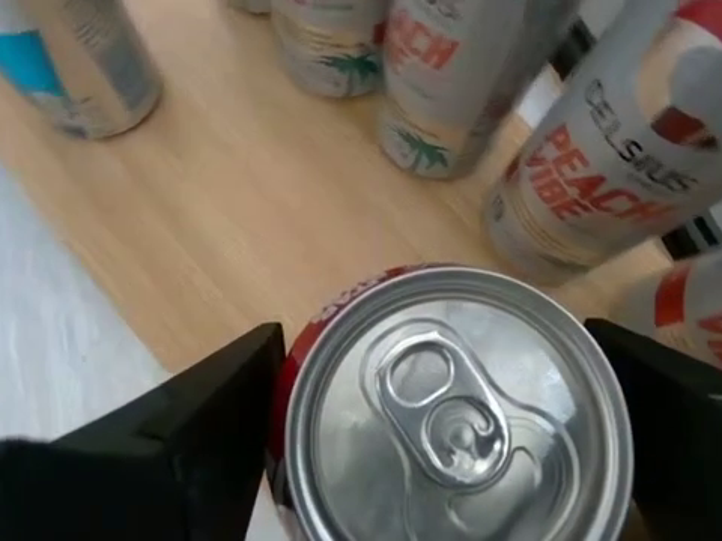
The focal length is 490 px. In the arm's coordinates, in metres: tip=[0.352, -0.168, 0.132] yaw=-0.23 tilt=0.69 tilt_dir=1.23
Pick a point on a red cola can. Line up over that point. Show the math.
Red cola can: pixel (453, 406)
Where the gripper would land: (434, 352)
Gap right in the picture ≈ -0.002 m
Gap up in the picture ≈ -0.014 m
Picture right, in the arm's axes = (cos(yaw), sin(yaw)) = (cos(-0.23), sin(-0.23)) = (0.974, -0.228)
Picture up, in the arm's axes = (-sin(yaw), cos(yaw)) = (0.228, 0.974)
Move = gap right · picture right + gap up · picture up = -0.002 · (0.974, -0.228) + (-0.014) · (0.228, 0.974) = (-0.005, -0.013) m
Target = tip + move = (0.352, -0.168) + (-0.005, -0.013) = (0.347, -0.181) m
Length of the move = √((-0.005)² + (-0.013)²) = 0.014 m
Lined up to begin with (within 0.02 m)? 0.014 < 0.02, so yes
